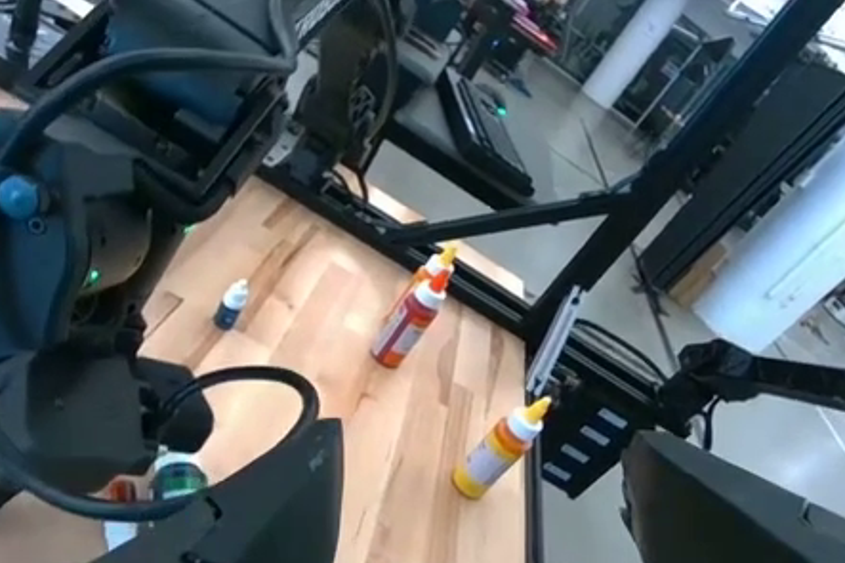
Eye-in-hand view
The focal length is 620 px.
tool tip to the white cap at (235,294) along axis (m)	0.398
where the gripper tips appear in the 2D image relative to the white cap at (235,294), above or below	below
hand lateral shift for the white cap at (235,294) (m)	0.177 left
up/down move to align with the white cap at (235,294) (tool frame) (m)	0.081 down
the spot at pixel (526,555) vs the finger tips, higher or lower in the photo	lower
